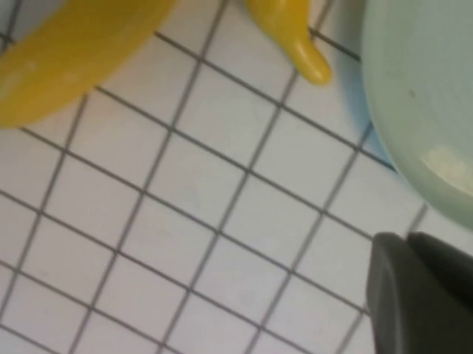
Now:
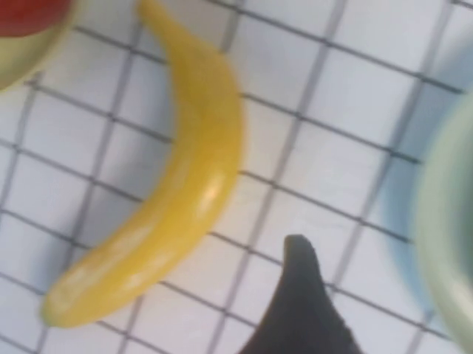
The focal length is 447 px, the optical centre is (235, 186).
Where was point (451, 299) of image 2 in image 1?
[376, 103]
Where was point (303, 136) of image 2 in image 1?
out of view
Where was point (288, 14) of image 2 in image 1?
out of view
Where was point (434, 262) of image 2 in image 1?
[366, 67]
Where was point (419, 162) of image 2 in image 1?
out of view
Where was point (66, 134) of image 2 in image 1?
out of view
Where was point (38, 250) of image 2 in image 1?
out of view
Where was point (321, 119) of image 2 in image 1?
out of view
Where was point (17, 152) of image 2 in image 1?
out of view
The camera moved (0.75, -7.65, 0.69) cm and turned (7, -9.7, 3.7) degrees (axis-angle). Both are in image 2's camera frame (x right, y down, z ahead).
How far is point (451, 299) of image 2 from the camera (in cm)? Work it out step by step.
In image 1: (376, 103)
Lens distortion: small
Corrected for the turn = (376, 103) rotated by (-7, 9.7, -3.7) degrees = (457, 143)
Parallax in y = 143 − 299 = -156 px
Pixels from centre = 143 − 186 = -43 px
Depth = (focal length × move down − pixels from centre × move ahead) / parallax = (447 × (-7.65) − (-43) × 0.69) / (-156) = (-3419.55 − (-29.67)) / (-156) = -3389.88 / (-156) = 21.7 cm
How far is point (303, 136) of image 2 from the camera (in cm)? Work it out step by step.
In image 1: out of view, so can't triangulate
Depth by eye ≈ 23.3 cm
